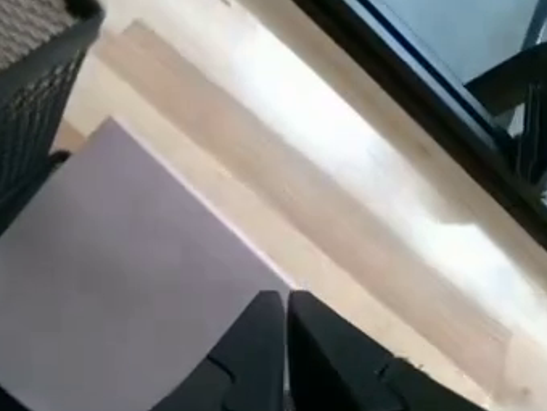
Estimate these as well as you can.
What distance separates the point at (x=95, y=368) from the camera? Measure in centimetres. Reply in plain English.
Looking through the camera, the point at (x=95, y=368) is about 14.9 centimetres away.
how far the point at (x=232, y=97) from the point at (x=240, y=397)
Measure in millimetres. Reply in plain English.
Between the point at (x=232, y=97) and the point at (x=240, y=397), the distance is 173 millimetres.
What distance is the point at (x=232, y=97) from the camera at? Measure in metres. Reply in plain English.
Seen from the camera, the point at (x=232, y=97) lies at a depth of 0.221 metres.
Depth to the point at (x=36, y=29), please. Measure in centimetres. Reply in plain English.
The point at (x=36, y=29) lies at roughly 11.7 centimetres from the camera.
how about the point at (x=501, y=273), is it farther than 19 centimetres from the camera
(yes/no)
Yes.
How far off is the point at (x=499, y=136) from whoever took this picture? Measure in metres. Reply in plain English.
The camera sees the point at (x=499, y=136) at a depth of 0.317 metres.
